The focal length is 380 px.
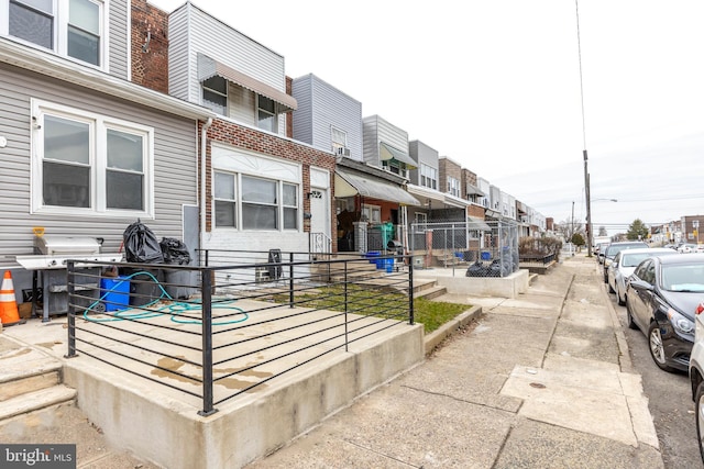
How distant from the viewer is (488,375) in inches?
183

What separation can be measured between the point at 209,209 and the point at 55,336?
14.3ft

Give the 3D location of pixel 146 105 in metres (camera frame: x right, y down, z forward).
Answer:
(-3.84, -2.41, 7.19)

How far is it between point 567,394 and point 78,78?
8.15 m

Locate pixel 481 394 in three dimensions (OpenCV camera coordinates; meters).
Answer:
(1.36, 1.69, 4.04)

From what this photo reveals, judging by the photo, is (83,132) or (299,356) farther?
(83,132)

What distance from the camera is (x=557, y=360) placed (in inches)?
209

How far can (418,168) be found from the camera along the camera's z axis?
22703 mm

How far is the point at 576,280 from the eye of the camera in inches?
619

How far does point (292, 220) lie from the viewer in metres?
10.7

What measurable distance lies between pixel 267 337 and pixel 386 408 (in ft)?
5.49

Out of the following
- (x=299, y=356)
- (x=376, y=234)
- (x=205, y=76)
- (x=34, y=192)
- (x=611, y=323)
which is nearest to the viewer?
(x=299, y=356)

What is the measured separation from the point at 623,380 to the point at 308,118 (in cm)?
1200

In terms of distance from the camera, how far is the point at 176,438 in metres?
2.54

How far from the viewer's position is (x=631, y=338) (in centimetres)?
664

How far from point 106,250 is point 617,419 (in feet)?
24.5

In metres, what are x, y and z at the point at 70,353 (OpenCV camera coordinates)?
(-2.62, 1.11, 3.59)

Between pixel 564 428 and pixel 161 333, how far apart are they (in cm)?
441

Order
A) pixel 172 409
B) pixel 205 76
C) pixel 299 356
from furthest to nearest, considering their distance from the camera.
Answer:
pixel 205 76 → pixel 299 356 → pixel 172 409

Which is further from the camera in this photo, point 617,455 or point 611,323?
point 611,323

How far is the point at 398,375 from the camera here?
15.1 ft

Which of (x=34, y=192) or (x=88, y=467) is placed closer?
(x=88, y=467)

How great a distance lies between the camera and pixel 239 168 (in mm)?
9180
